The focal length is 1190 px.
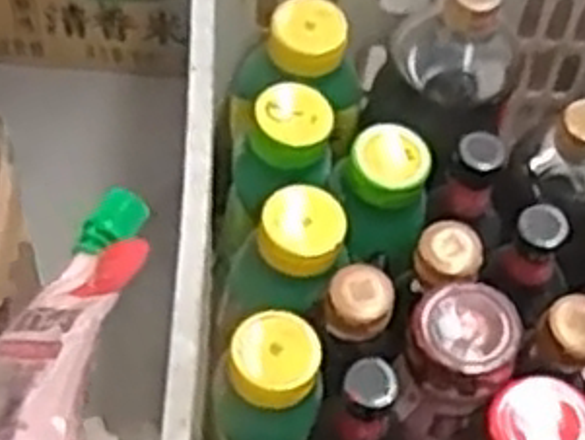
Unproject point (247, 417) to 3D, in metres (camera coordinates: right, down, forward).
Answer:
(-0.029, 0.126, 0.751)

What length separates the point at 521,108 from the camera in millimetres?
962

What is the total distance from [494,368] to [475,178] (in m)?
0.156

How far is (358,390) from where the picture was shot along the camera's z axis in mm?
684

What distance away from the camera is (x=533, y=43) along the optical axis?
908mm

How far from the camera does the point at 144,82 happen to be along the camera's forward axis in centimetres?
112.7

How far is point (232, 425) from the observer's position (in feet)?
2.473

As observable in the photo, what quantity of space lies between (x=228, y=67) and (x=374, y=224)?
0.612ft

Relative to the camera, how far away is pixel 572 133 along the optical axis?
785mm

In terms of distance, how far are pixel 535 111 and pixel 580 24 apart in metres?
0.089

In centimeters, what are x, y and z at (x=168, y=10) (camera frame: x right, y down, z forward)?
(-10.9, -18.1, 105.6)

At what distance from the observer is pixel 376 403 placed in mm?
685

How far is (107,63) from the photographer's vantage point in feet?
3.632

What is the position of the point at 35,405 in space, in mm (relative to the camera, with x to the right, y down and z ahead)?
(-77, 55, 351)

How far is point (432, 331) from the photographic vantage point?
70.3 cm
